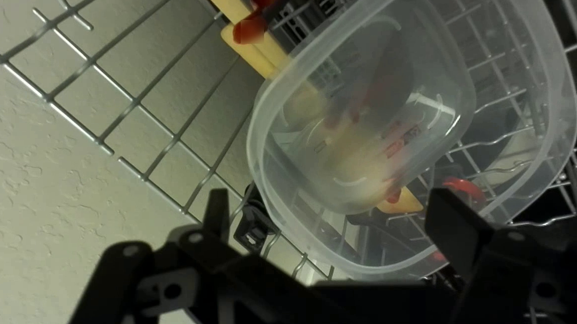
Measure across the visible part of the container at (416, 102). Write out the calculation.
Actual size ≈ 17.0 cm
Edges: (273, 219), (553, 26)
Apparent size = √((553 - 273)² + (219 - 26)²) = 340 px
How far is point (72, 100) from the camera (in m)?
0.374
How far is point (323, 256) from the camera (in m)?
0.213
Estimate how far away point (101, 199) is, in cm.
36.8
